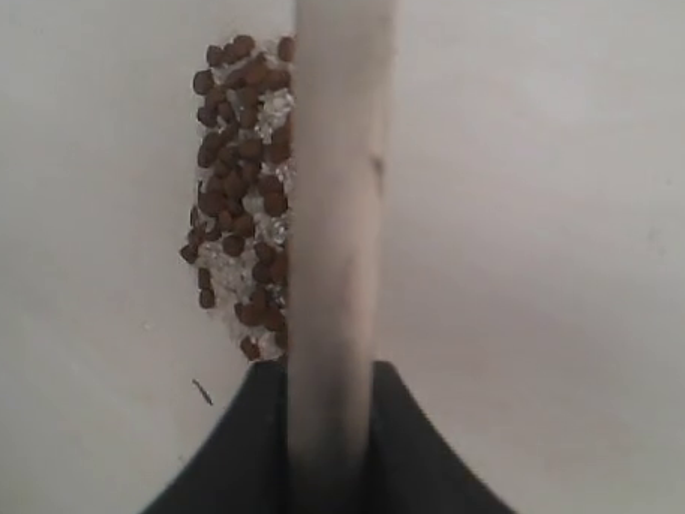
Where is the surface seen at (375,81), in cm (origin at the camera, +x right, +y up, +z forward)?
(0.3, 1.8, 7.5)

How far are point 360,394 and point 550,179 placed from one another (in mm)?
108

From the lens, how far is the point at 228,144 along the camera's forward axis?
0.824ft

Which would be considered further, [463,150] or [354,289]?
[463,150]

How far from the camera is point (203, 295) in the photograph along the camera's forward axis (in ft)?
0.918

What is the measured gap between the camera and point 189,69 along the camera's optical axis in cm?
28.0

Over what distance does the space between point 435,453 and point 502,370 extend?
0.105 m

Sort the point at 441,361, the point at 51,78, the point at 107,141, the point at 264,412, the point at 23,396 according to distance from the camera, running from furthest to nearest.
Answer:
the point at 23,396, the point at 51,78, the point at 107,141, the point at 441,361, the point at 264,412

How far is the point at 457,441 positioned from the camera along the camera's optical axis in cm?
20.3

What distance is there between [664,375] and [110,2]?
0.269m

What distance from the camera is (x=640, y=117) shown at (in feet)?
0.535

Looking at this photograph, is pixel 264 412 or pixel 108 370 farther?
pixel 108 370

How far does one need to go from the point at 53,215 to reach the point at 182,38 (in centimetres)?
13.8

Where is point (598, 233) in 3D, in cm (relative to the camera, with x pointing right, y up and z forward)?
(5.8, 0.6, 17.1)

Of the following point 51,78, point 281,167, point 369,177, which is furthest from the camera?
point 51,78

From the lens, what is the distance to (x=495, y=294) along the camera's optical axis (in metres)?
0.192

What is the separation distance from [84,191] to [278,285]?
15.1cm

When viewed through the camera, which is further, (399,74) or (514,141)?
(399,74)

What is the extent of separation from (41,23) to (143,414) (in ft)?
0.668

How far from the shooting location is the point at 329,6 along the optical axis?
71 mm

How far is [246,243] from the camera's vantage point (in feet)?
0.821

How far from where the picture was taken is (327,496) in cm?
9.3

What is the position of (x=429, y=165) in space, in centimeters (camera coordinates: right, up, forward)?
(2.4, 2.5, 20.4)
